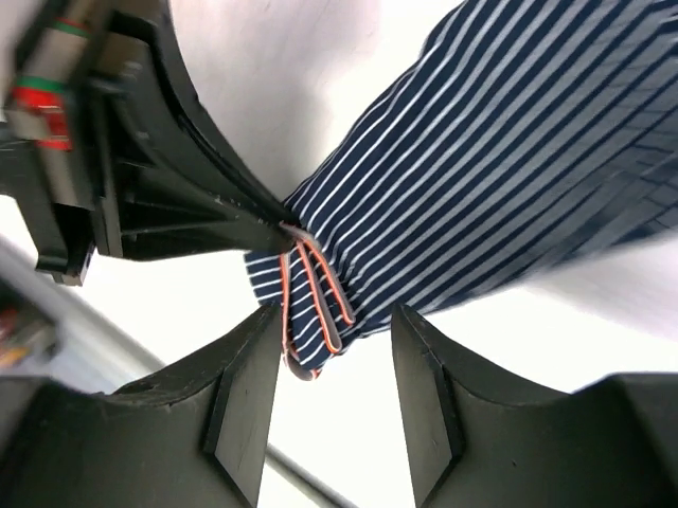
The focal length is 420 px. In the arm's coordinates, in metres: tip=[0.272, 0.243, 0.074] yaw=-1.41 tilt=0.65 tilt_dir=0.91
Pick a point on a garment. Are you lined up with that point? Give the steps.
Garment: at (516, 156)
Spot straight below the gripper: (382, 253)
Offset right in the image ~ 0.050 m
Offset up in the image ~ 0.050 m
Image right, in the arm's axes = (cos(yaw), sin(yaw)) = (cos(-1.41), sin(-1.41)) = (0.160, -0.987)
Image up, in the arm's axes = (-sin(yaw), cos(yaw)) = (0.987, 0.160)
Move = offset right * image right + offset up * image up = 0.050 * (0.160, -0.987) + 0.050 * (0.987, 0.160) = (0.057, -0.041) m
Goal = tip + move = (0.272, 0.243) + (0.057, -0.041) = (0.329, 0.202) m
Length of the move = sqrt(0.057**2 + (-0.041)**2) = 0.070 m
Lined up (within 0.02 m)? 0.070 >= 0.02, so no
